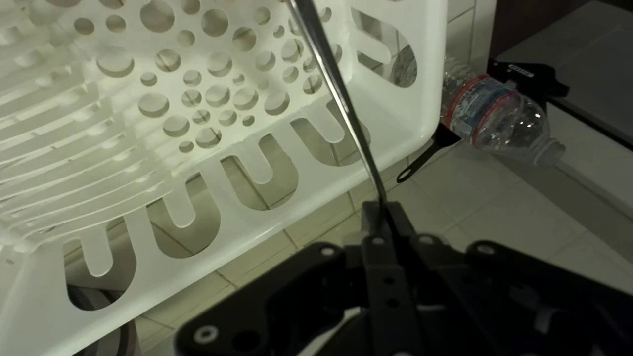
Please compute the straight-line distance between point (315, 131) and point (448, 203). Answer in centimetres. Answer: I get 31.1 centimetres.
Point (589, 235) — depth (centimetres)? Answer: The camera is 52.9 centimetres from point (589, 235).
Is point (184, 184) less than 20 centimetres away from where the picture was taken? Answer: no
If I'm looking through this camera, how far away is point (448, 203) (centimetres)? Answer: About 58.8 centimetres from the camera.
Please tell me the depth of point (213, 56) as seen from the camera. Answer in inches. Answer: The camera is 12.0 inches from point (213, 56).
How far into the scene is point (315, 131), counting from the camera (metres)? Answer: Its depth is about 0.381 metres.
